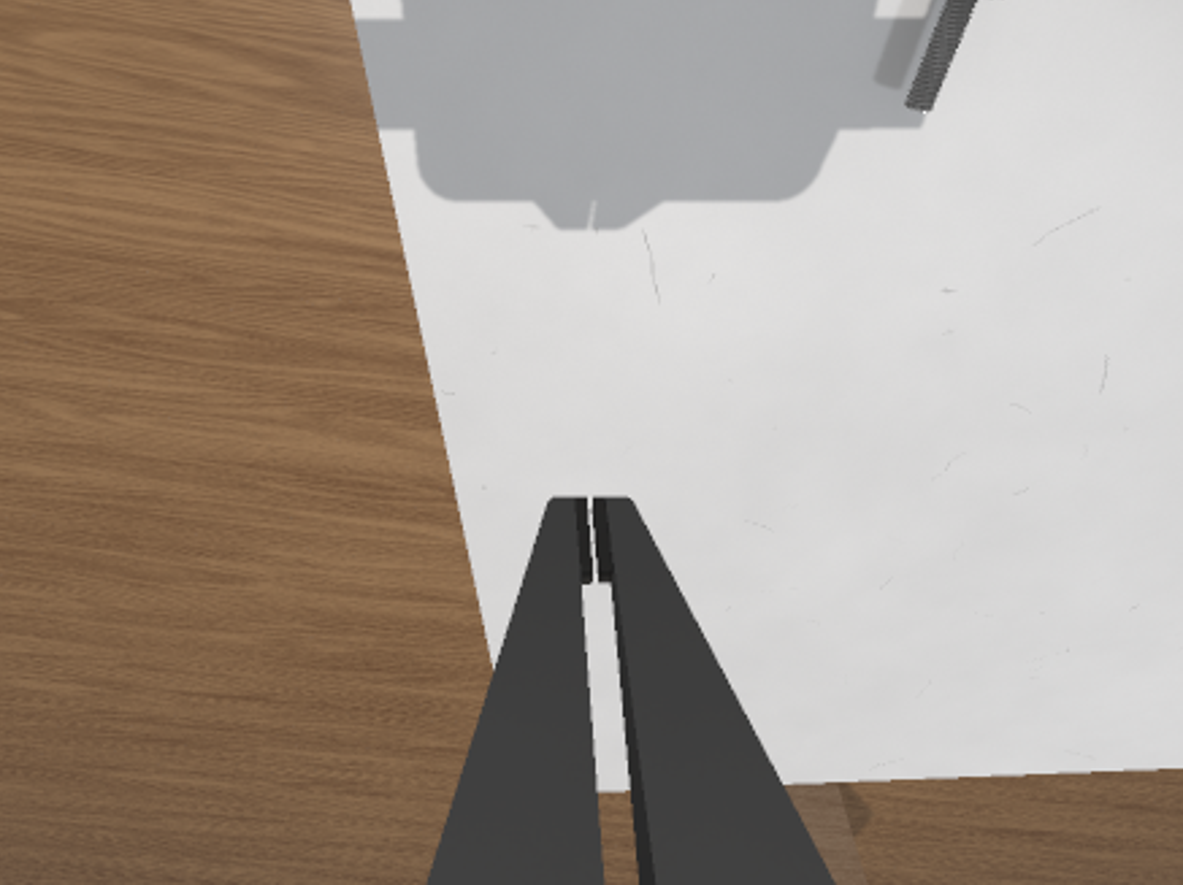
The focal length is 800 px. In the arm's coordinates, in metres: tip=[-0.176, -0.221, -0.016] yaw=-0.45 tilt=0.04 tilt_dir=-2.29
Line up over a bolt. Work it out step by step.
Bolt: at (954, 17)
Where the gripper would land: (574, 293)
Error right in the picture ≈ 0.072 m
Error up in the picture ≈ 0.067 m
Picture right, in the arm's axes = (cos(yaw), sin(yaw)) = (cos(-0.45), sin(-0.45)) = (0.900, -0.435)
Picture up, in the arm's axes = (-sin(yaw), cos(yaw)) = (0.435, 0.900)
Move = error right · picture right + error up · picture up = 0.072 · (0.900, -0.435) + 0.067 · (0.435, 0.900) = (0.094, 0.029) m
Goal = tip + move = (-0.176, -0.221) + (0.094, 0.029) = (-0.082, -0.192) m
Length of the move = √(0.094² + 0.029²) = 0.098 m
Lined up already (within 0.02 m)? 0.098 ≥ 0.02, so no
